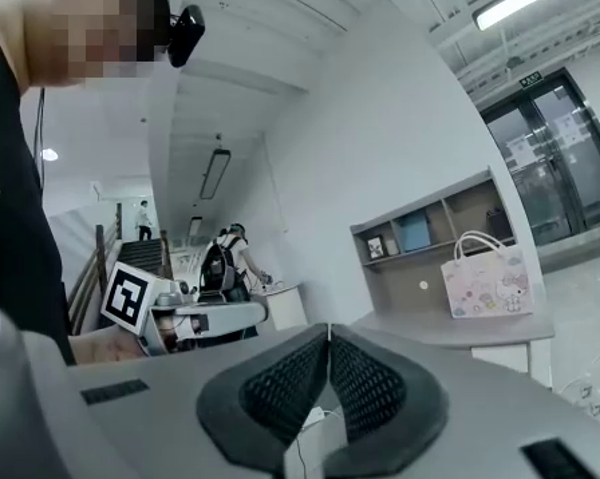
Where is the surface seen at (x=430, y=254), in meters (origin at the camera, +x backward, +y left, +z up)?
(-0.994, -0.734, -0.097)

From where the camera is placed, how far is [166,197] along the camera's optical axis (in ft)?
9.329

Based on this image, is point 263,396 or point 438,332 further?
point 438,332

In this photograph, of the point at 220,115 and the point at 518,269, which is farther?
the point at 220,115

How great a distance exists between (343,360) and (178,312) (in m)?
0.188

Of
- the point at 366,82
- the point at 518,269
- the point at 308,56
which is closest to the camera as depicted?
the point at 518,269

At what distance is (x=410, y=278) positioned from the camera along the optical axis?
112.3 centimetres

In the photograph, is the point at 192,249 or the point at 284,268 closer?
the point at 284,268

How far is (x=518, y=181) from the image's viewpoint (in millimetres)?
1961

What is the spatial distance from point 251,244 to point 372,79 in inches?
103.18

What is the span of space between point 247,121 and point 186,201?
208.4 centimetres

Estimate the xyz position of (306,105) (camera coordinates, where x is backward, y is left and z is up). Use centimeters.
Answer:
(-170.3, -2.1, 128.2)

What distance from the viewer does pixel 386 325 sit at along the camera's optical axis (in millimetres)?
972

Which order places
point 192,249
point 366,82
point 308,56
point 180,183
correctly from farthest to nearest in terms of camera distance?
point 192,249, point 180,183, point 308,56, point 366,82

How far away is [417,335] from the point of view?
0.738 meters

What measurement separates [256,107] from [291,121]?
1.450ft

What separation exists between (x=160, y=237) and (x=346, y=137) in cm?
455.9

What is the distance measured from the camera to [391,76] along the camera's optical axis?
3.220 ft

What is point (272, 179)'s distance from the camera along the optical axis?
232.9 centimetres

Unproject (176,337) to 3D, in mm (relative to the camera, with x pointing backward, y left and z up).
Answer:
(-206, 142, -110)

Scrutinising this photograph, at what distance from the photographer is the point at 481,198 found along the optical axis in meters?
0.725

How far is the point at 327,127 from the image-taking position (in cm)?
151.8

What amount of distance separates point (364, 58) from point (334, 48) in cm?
43.5
